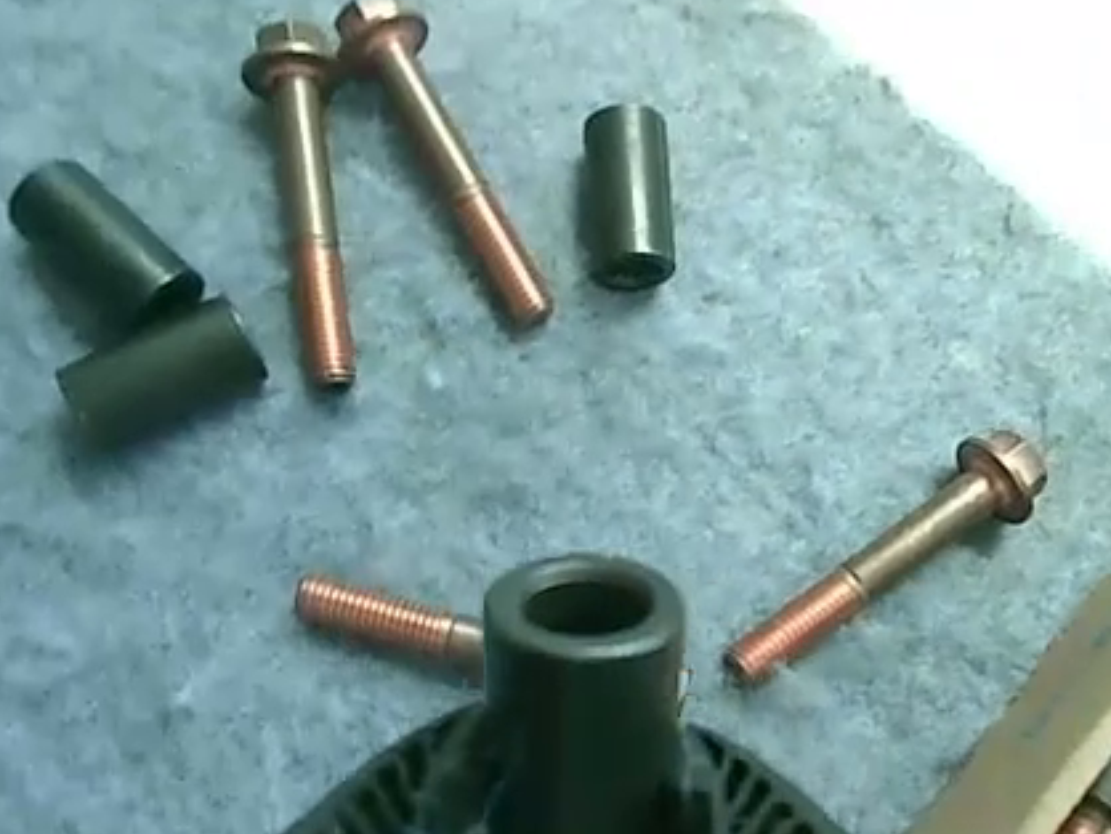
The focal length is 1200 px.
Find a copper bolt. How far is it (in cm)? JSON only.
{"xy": [1003, 474], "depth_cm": 23.9}
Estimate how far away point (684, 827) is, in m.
0.116
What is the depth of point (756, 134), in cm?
26.9
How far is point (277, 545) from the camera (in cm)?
23.1
